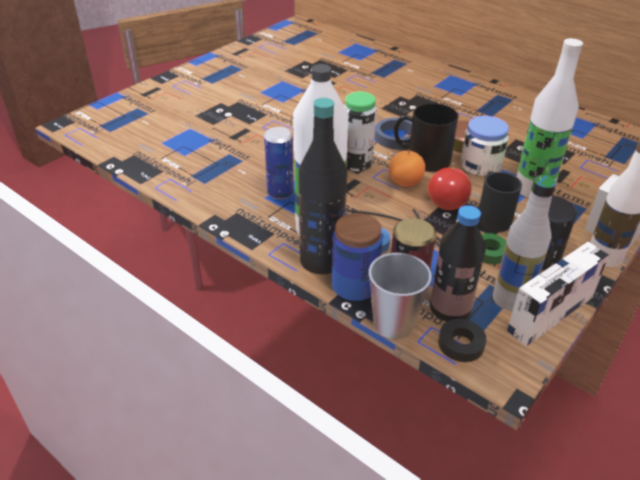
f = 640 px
Q: Camera-to-bottle at (551, 121) range? Reply in plain English.
A: From the lens, the bottle at (551, 121) is about 113.8 centimeters away.
Q: Is the jar at (484, 145) more than 80 centimeters from where the picture was taken? (Y/N)
A: Y
Q: Need depth of the point at (639, 219) from the camera. Reply in plain English.
A: The point at (639, 219) appears at a camera distance of 103.8 centimeters.
Q: Tell me how far into the scene the cup at (397, 279) sits, measured from the camera. Reply in plain English.
A: The estimated depth of the cup at (397, 279) from the camera is 98.1 centimeters.
Q: Figure out whether the point at (490, 265) or the point at (298, 403) is nearer the camera. Reply in plain English.
A: Depth-wise, of the point at (298, 403) and the point at (490, 265), the nearer is the point at (298, 403).
